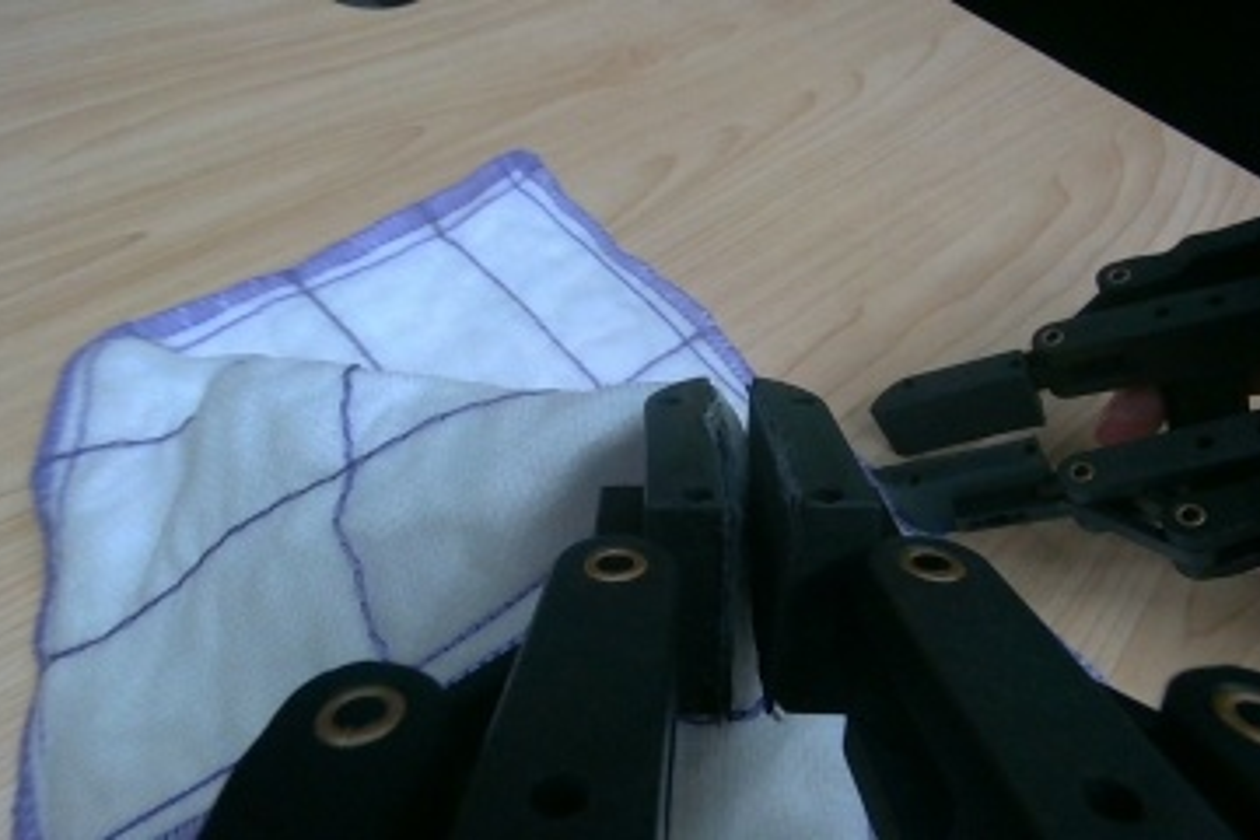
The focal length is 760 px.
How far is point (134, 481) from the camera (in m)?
0.182
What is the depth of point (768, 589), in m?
0.084
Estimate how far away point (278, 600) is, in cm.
16.6
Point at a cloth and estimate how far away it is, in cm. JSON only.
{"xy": [334, 446], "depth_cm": 18.2}
